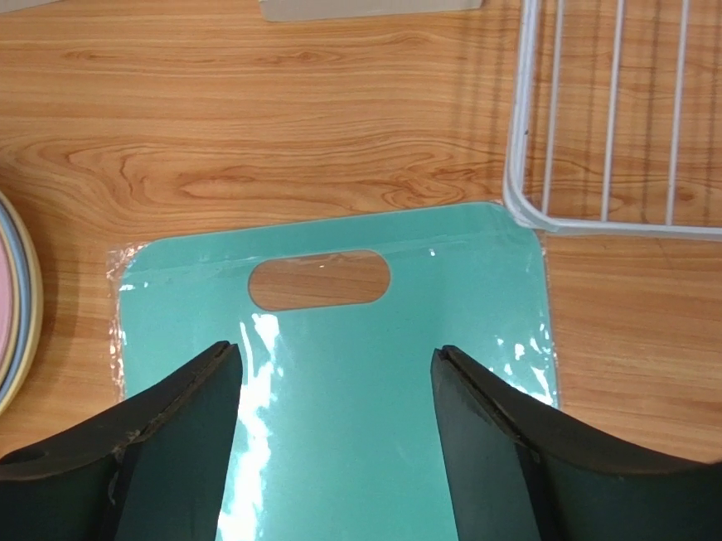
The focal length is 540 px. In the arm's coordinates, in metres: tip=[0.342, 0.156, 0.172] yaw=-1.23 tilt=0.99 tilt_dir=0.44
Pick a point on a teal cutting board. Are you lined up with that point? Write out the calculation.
Teal cutting board: at (335, 516)
Spot straight below the gripper: (379, 354)
Offset right in the image ≈ -0.027 m
Offset up in the image ≈ -0.091 m
Image right, in the arm's axes = (cos(yaw), sin(yaw)) = (cos(-1.23), sin(-1.23)) = (0.334, -0.942)
Image up, in the arm's axes = (-sin(yaw), cos(yaw)) = (0.942, 0.334)
Move = offset right × image right + offset up × image up = -0.027 × (0.334, -0.942) + (-0.091) × (0.942, 0.334) = (-0.095, -0.005) m
Target = tip + move = (0.342, 0.156) + (-0.095, -0.005) = (0.247, 0.151) m
Length of the move = √((-0.095)² + (-0.005)²) = 0.095 m
Lined up (within 0.02 m)? 0.095 ≥ 0.02, so no
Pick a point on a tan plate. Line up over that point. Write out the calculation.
Tan plate: at (3, 200)
Spot straight below the gripper: (379, 354)
Offset right in the image ≈ -0.222 m
Offset up in the image ≈ 0.093 m
Image right, in the arm's axes = (cos(yaw), sin(yaw)) = (cos(-1.23), sin(-1.23)) = (0.334, -0.942)
Image up, in the arm's axes = (-sin(yaw), cos(yaw)) = (0.942, 0.334)
Move = offset right × image right + offset up × image up = -0.222 × (0.334, -0.942) + 0.093 × (0.942, 0.334) = (0.013, 0.240) m
Target = tip + move = (0.342, 0.156) + (0.013, 0.240) = (0.355, 0.396) m
Length of the move = √(0.013² + 0.240²) = 0.240 m
Lined up before the move (within 0.02 m)? 0.240 ≥ 0.02, so no
